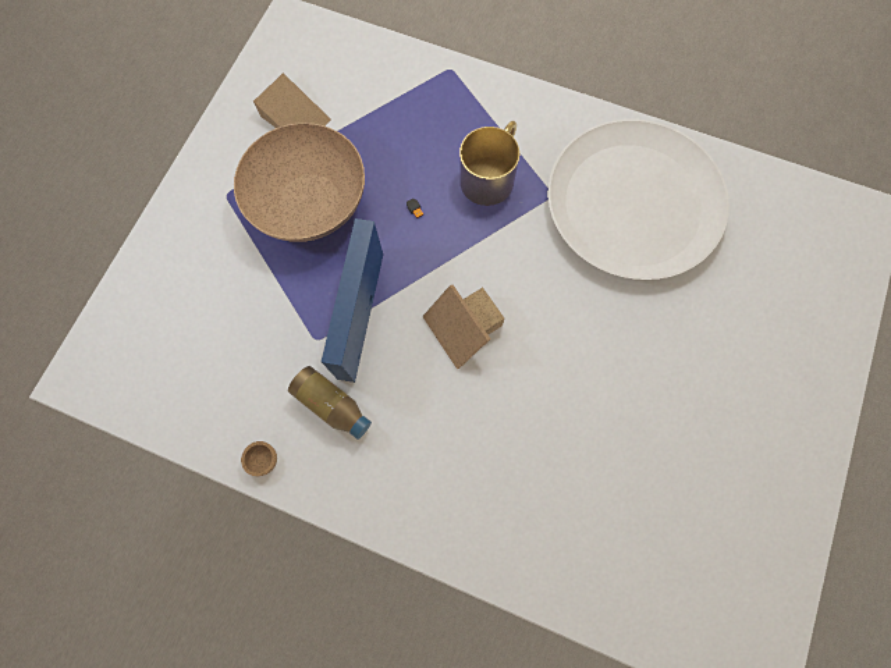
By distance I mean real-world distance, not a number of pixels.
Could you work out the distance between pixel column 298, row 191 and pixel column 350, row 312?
Around 27.2 centimetres.

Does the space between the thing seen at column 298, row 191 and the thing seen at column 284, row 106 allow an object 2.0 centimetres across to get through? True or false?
True.

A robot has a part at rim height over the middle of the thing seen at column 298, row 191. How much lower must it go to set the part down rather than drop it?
Around 6.2 centimetres.

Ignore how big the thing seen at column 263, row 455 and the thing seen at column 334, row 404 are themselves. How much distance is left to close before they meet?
Around 6.8 centimetres.

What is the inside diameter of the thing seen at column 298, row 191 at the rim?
Around 18.3 centimetres.

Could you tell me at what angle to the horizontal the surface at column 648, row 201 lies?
Around 0 degrees.

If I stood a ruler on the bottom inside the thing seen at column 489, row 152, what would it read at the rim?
Around 7.5 centimetres.

